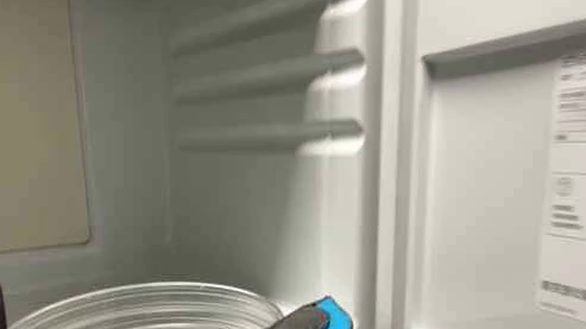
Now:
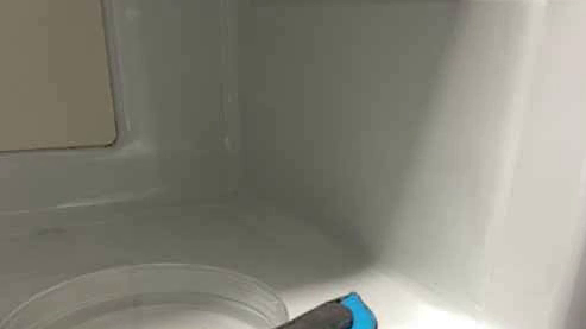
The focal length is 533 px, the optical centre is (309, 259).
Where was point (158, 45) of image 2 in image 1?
[119, 177]
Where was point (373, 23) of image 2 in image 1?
[255, 164]
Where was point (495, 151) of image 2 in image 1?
[318, 224]
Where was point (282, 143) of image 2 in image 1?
[205, 233]
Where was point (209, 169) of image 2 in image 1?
[153, 255]
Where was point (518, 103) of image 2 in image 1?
[324, 201]
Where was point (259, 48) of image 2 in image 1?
[187, 176]
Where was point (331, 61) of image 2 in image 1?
[233, 183]
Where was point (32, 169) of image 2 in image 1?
[34, 259]
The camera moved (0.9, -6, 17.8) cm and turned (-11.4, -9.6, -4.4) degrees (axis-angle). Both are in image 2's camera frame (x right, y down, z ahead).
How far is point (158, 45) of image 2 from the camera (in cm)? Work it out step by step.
Same point in image 1: (119, 177)
Lens distortion: small
Without the rotation = (119, 177) rotated by (11.4, 9.6, 4.4) degrees = (219, 58)
Shift in x = 219 - 158 = 61 px
Pixels from centre = 219 - 309 = -90 px
Depth = (focal length * move right - pixels from centre * move ahead) / shift = (533 * 0.9 - (-90) * 17.8) / 61 = (479.7 - (-1602)) / 61 = 2081.7 / 61 = 34.1 cm
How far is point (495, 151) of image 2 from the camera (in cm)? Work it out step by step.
Same point in image 1: (318, 224)
Lens distortion: small
Without the rotation = (318, 224) rotated by (11.4, 9.6, 4.4) degrees = (418, 117)
Shift in x = 418 - 495 = -77 px
Pixels from centre = 418 - 309 = 109 px
Depth = (focal length * move right - pixels from centre * move ahead) / shift = (533 * 0.9 - 109 * 17.8) / (-77) = (479.7 - 1940.2) / (-77) = -1460.5 / (-77) = 19.0 cm
